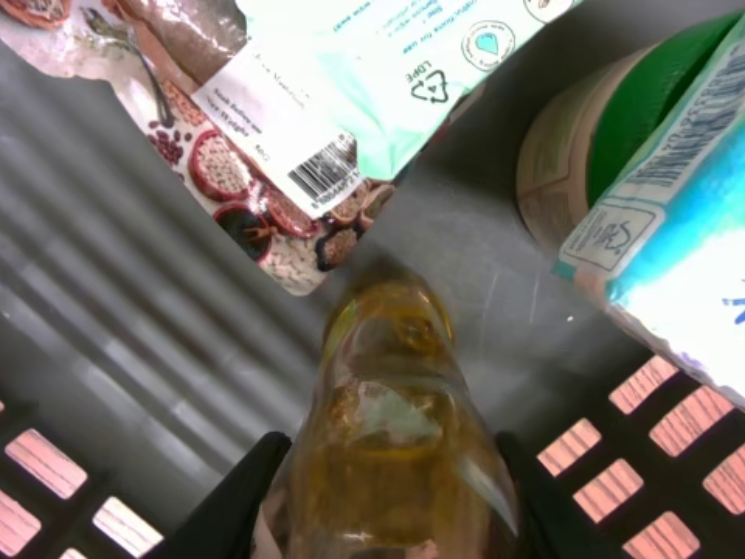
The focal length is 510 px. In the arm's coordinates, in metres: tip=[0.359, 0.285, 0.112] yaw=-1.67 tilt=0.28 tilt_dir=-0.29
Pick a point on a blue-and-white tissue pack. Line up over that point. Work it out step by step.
Blue-and-white tissue pack: pixel (722, 250)
Going straight down, the gripper lands at: (372, 327)
Offset right in the picture ≈ 0.046 m
Offset up in the picture ≈ 0.043 m
Picture right, in the arm's axes = (cos(yaw), sin(yaw)) = (cos(-1.67), sin(-1.67)) = (-0.099, -0.995)
Picture up, in the arm's axes = (-sin(yaw), cos(yaw)) = (0.995, -0.099)
Move = offset right × picture right + offset up × picture up = 0.046 × (-0.099, -0.995) + 0.043 × (0.995, -0.099) = (0.038, -0.050) m
Goal = tip + move = (0.359, 0.285) + (0.038, -0.050) = (0.397, 0.235) m
Length of the move = √(0.038² + (-0.050)²) = 0.063 m
Lined up before the move (within 0.02 m)? 0.063 ≥ 0.02, so no
